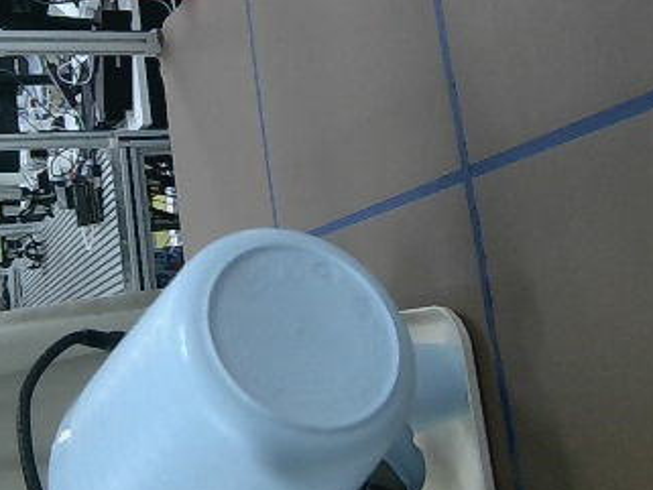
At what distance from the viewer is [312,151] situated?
3.166 ft

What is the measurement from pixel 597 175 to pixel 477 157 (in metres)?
0.13

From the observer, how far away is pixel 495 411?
2.306 feet

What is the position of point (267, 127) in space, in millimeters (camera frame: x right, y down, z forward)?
(-68, -136, 1073)

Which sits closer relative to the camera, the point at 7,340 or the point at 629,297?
the point at 629,297

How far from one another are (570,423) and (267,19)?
1.974 ft

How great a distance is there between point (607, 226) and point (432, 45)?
0.23 m

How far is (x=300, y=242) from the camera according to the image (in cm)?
41.2

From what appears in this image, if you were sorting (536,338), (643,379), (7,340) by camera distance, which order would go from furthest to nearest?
(7,340), (536,338), (643,379)

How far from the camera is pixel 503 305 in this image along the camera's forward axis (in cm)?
68.2

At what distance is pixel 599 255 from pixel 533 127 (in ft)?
0.33

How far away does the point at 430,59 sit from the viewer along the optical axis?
738mm

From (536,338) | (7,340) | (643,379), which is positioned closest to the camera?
(643,379)

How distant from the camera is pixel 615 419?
0.59 metres

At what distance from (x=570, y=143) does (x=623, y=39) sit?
7.7 cm

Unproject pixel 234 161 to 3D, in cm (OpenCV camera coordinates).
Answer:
(-11.7, -10.6, 118.8)

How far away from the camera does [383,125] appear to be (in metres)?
0.82

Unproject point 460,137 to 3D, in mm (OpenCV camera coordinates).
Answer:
(101, -81, 710)

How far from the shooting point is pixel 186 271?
391mm

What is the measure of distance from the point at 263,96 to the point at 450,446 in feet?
1.59

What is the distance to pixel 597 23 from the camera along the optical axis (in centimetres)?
56.5
